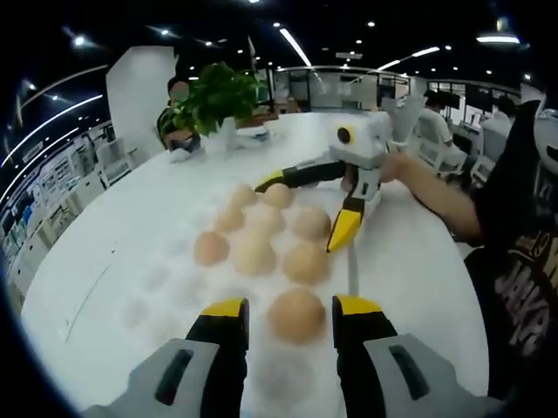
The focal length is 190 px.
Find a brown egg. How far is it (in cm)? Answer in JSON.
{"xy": [305, 263], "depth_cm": 15.5}
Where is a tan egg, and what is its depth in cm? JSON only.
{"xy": [297, 313], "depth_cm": 11.6}
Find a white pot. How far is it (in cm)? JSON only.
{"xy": [221, 141], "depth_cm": 62.1}
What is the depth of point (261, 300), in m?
0.145
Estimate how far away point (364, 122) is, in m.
0.197
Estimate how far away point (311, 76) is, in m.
4.450
